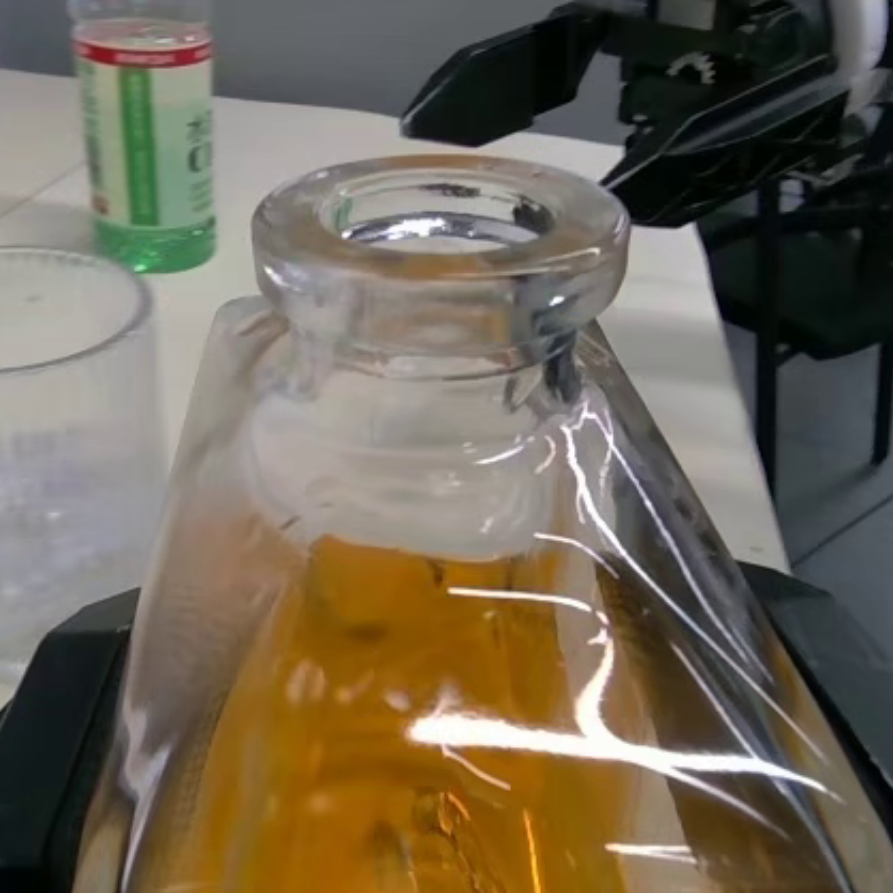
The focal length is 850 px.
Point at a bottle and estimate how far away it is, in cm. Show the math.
Position in the image: (142, 52)
Edge pixels: (87, 136), (213, 133)
Size in the image = √((213 − 87)² + (136 − 133)²) = 126 px
Actual size ≈ 5.9 cm
Distance = focal length × actual size / size in the image = 850 × 5.9 / 126 = 39.8 cm
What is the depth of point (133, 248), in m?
0.42
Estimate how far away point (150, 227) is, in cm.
41.4
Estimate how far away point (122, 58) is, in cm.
37.2
